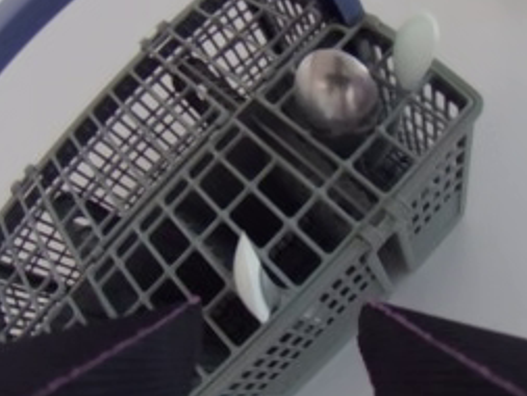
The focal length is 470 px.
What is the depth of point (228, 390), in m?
0.168
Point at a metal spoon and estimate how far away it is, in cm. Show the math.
Position in the image: (338, 88)
Endpoints: (303, 59), (367, 124)
Size in the image = sqrt((367 - 303)^2 + (124 - 59)^2) = 91 px
Physical size: about 3.0 cm
Depth = focal length * physical size / size in the image = 470 * 3.0 / 91 = 15.5 cm
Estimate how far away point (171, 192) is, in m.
0.182
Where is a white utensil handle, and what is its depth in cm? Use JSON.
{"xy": [255, 282], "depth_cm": 13.5}
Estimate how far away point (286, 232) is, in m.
0.159
